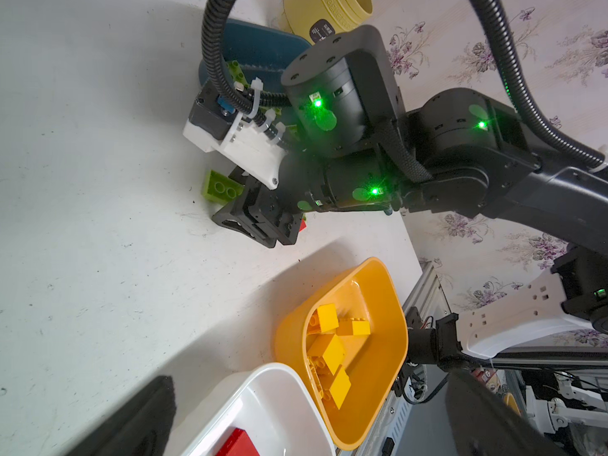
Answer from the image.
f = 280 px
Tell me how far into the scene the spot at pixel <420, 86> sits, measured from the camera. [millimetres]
Approximately 720 mm.
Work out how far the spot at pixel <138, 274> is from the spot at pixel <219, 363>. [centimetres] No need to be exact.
Approximately 12 cm.
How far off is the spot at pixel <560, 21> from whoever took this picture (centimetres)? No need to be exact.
Approximately 55 cm.
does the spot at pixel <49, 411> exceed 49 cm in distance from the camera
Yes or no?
No.
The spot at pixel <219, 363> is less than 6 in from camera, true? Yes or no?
No.
